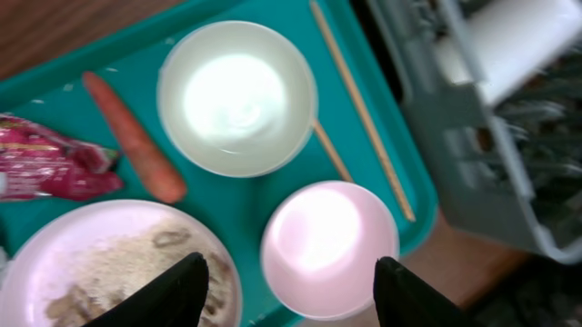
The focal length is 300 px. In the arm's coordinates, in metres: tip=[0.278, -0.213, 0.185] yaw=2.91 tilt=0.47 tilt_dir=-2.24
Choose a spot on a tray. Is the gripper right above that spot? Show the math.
Tray: pixel (231, 203)
Where the gripper would land: (248, 193)
Offset right in the image ≈ -0.016 m
Offset up in the image ≈ -0.010 m
Image right, in the arm's axes = (cos(yaw), sin(yaw)) = (cos(2.91), sin(2.91)) = (-0.973, 0.230)
Image up, in the arm's axes = (-sin(yaw), cos(yaw)) = (-0.230, -0.973)
Move = offset right × image right + offset up × image up = -0.016 × (-0.973, 0.230) + (-0.010) × (-0.230, -0.973) = (0.018, 0.006) m
New position = tip + move = (0.278, -0.213) + (0.018, 0.006) = (0.296, -0.207) m
Length of the move = √(0.018² + 0.006²) = 0.019 m
Lined up (within 0.02 m)? 0.019 < 0.02, so yes
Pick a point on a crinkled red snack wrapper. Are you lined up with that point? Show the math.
Crinkled red snack wrapper: pixel (53, 164)
Where the gripper would land: (248, 193)
Offset right in the image ≈ -0.153 m
Offset up in the image ≈ 0.028 m
Image right, in the arm's axes = (cos(yaw), sin(yaw)) = (cos(2.91), sin(2.91)) = (-0.973, 0.230)
Image up, in the arm's axes = (-sin(yaw), cos(yaw)) = (-0.230, -0.973)
Move = offset right × image right + offset up × image up = -0.153 × (-0.973, 0.230) + 0.028 × (-0.230, -0.973) = (0.142, -0.062) m
New position = tip + move = (0.278, -0.213) + (0.142, -0.062) = (0.420, -0.275) m
Length of the move = √(0.142² + (-0.062)²) = 0.155 m
Lined up (within 0.02 m)? 0.155 ≥ 0.02, so no
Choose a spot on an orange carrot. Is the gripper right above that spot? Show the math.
Orange carrot: pixel (162, 181)
Where the gripper would land: (248, 193)
Offset right in the image ≈ -0.072 m
Offset up in the image ≈ 0.015 m
Image right, in the arm's axes = (cos(yaw), sin(yaw)) = (cos(2.91), sin(2.91)) = (-0.973, 0.230)
Image up, in the arm's axes = (-sin(yaw), cos(yaw)) = (-0.230, -0.973)
Move = offset right × image right + offset up × image up = -0.072 × (-0.973, 0.230) + 0.015 × (-0.230, -0.973) = (0.067, -0.031) m
New position = tip + move = (0.278, -0.213) + (0.067, -0.031) = (0.345, -0.244) m
Length of the move = √(0.067² + (-0.031)²) = 0.074 m
Lined up (within 0.02 m)? 0.074 ≥ 0.02, so no
